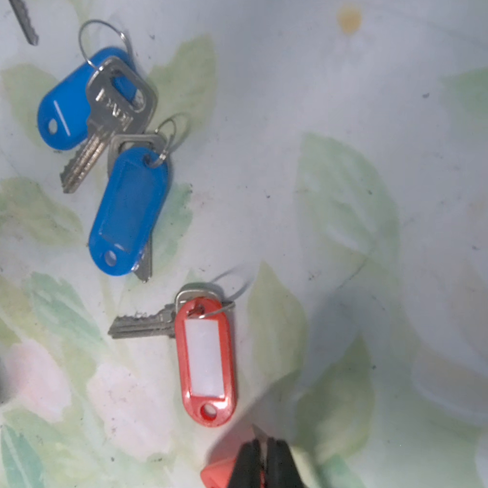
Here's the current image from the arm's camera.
Guess how far the silver key at 117,117 is from the lens. Answer in a sentence.
Answer:
The silver key at 117,117 lies at roughly 12.3 centimetres from the camera.
Straight-line distance, gripper fingertips to the red plastic key tag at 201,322? Answer in a sentence.
Answer:
From the fingertips, the distance to the red plastic key tag comes to 4.7 centimetres.
Would the gripper have to move left or right to meet the silver key at 117,117? Answer in a sentence.
Answer:
The silver key at 117,117 is positioned to the gripper's left.
